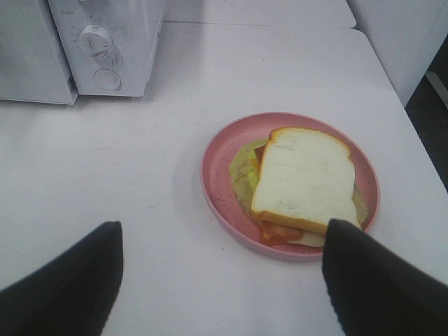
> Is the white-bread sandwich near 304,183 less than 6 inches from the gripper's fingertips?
No.
